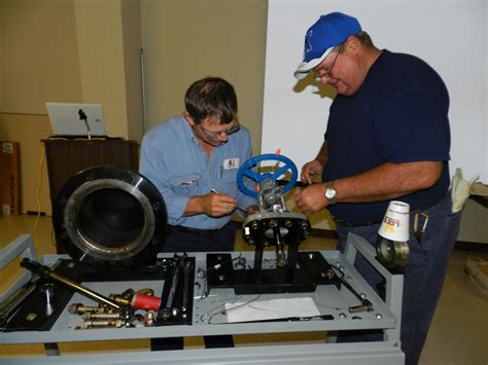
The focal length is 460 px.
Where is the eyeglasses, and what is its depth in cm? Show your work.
Location: (219, 133)
Edges: (203, 132), (240, 128)
Apparent size = √((240 − 203)² + (132 − 128)²) = 37 px
Real size ≈ 13.2 cm
Distance from the camera = focal length × real size ÷ apparent size = 460 × 13.2 ÷ 37 = 164.1 cm
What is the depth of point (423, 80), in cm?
138.6
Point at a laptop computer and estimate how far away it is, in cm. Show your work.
Location: (76, 119)
Edges: (47, 113), (104, 124)
Apparent size = √((104 − 47)² + (124 − 113)²) = 58 px
Real size ≈ 36.5 cm
Distance from the camera = focal length × real size ÷ apparent size = 460 × 36.5 ÷ 58 = 289.5 cm
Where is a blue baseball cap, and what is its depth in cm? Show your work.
Location: (325, 39)
Edges: (294, 76), (348, 15)
Apparent size = √((348 − 294)² + (76 − 15)²) = 81 px
Real size ≈ 25.6 cm
Distance from the camera = focal length × real size ÷ apparent size = 460 × 25.6 ÷ 81 = 145.4 cm
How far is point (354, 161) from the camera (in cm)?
157.3
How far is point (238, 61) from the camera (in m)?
3.30
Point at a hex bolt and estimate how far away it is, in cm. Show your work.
Location: (103, 324)
Edges: (82, 326), (123, 323)
Apparent size = √((123 − 82)² + (326 − 323)²) = 41 px
Real size ≈ 10.6 cm
Distance from the camera = focal length × real size ÷ apparent size = 460 × 10.6 ÷ 41 = 118.9 cm
